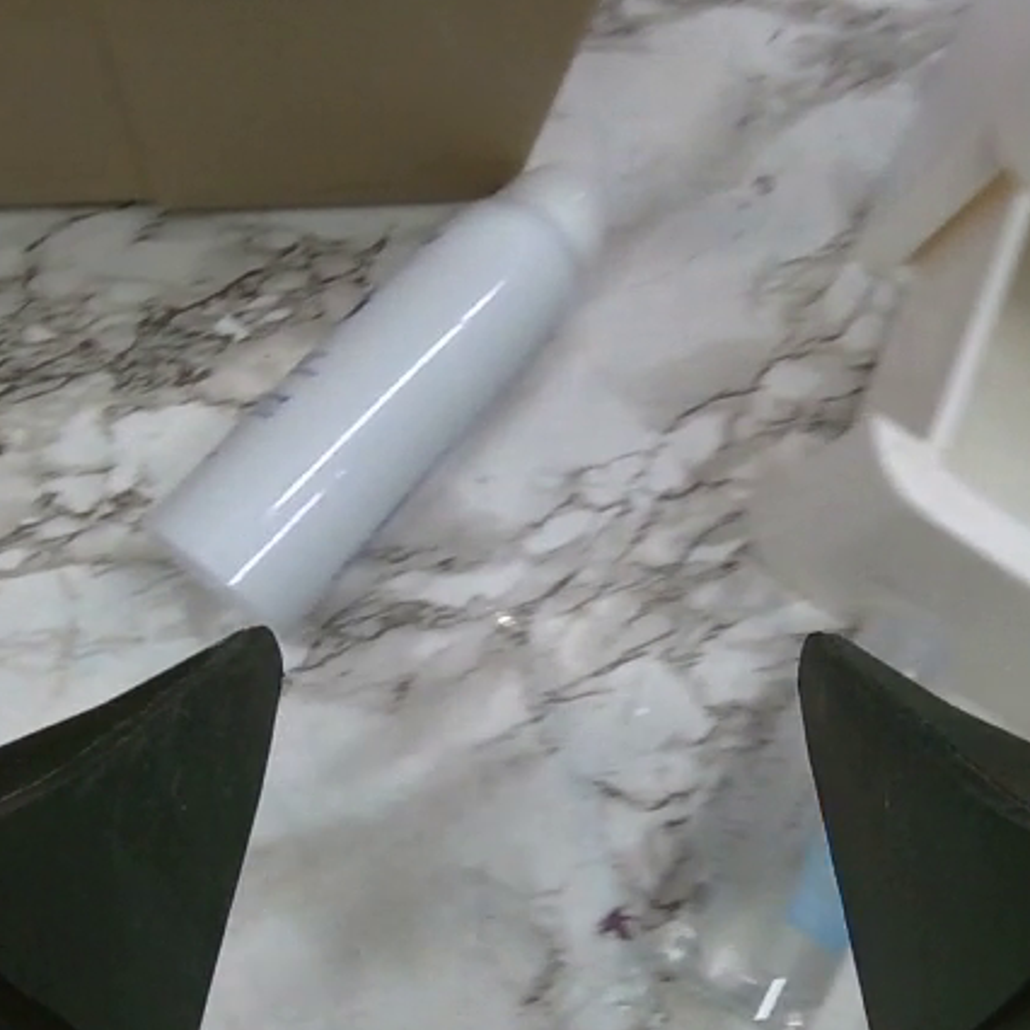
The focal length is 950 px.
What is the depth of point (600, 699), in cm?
26.9
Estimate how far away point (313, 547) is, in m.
0.222
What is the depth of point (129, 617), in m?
0.242
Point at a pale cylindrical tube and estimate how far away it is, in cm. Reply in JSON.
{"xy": [334, 448], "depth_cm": 22.6}
